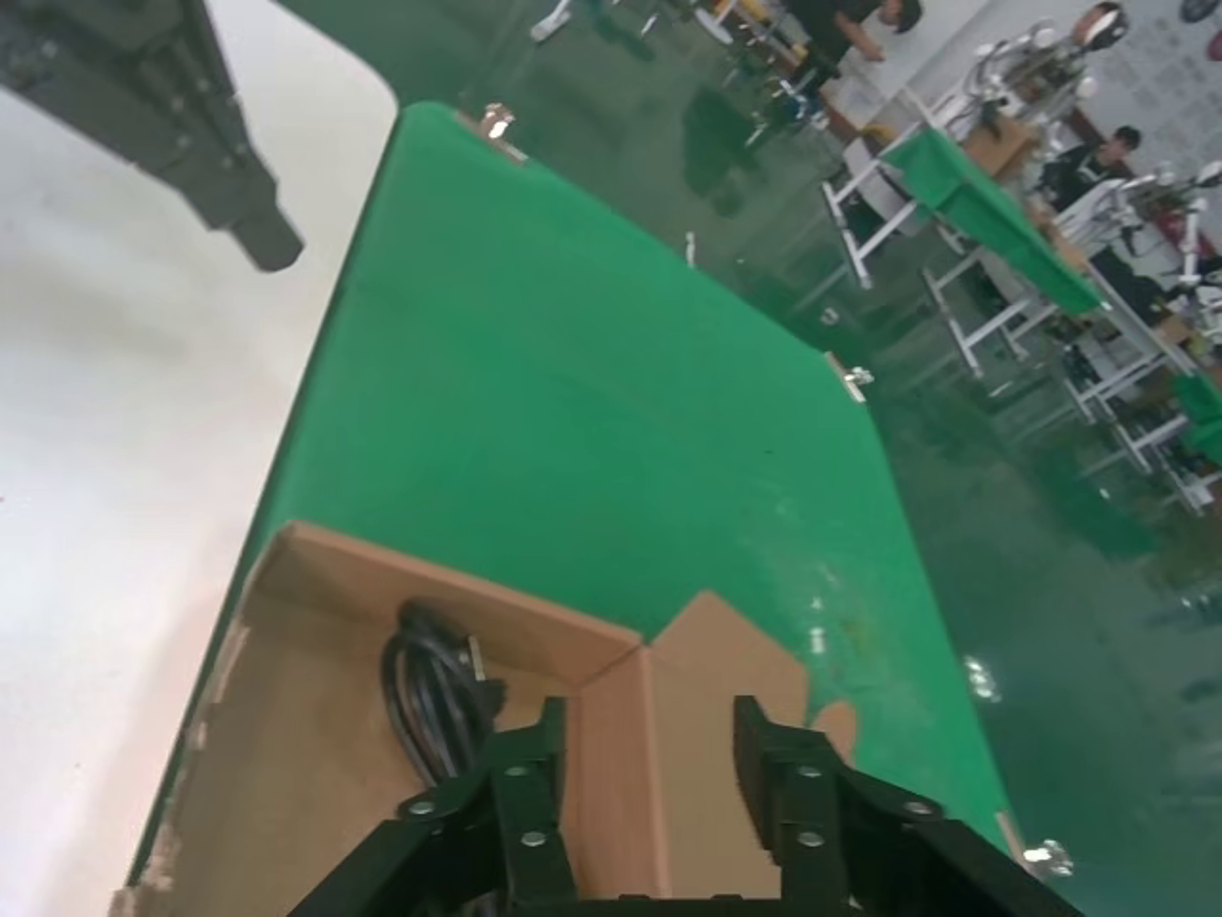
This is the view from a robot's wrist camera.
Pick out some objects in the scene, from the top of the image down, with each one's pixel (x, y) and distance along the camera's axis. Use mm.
- metal clip: [497, 119], 738 mm
- cardboard box: [1001, 153], 3935 mm
- green table: [938, 174], 3565 mm
- cardboard box: [1041, 216], 4004 mm
- cardboard box: [1175, 331], 4429 mm
- green table: [510, 381], 518 mm
- black coiled cable: [440, 713], 301 mm
- cardboard box: [293, 757], 292 mm
- metal clip: [1049, 858], 572 mm

